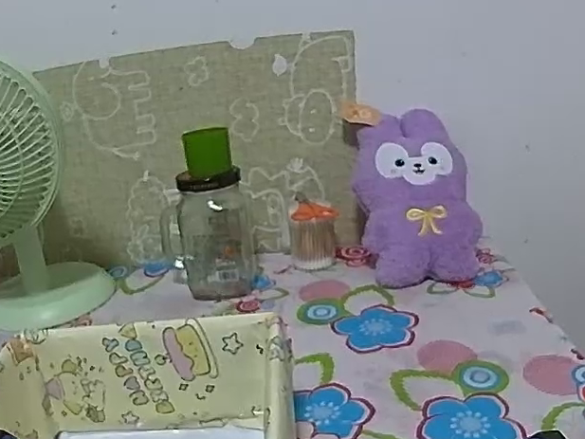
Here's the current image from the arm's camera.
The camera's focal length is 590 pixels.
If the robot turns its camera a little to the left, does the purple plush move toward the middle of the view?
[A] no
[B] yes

A

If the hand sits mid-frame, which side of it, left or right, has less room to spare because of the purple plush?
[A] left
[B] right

B

